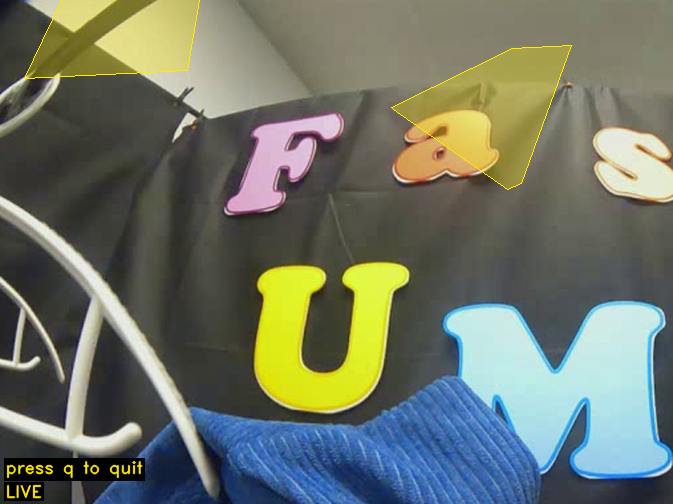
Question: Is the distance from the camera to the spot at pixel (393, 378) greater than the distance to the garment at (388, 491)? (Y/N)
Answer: Y

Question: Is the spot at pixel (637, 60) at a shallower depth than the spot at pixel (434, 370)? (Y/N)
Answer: N

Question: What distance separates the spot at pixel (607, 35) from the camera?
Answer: Somewhere near 174.6 centimeters.

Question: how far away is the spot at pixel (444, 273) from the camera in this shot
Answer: About 70.2 centimeters from the camera.

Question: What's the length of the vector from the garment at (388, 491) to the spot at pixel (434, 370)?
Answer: It comes to 55.3 centimeters.

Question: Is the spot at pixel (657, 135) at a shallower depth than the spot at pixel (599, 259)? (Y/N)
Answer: N

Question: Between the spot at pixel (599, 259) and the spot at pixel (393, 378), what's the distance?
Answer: It's about 40.9 centimeters.

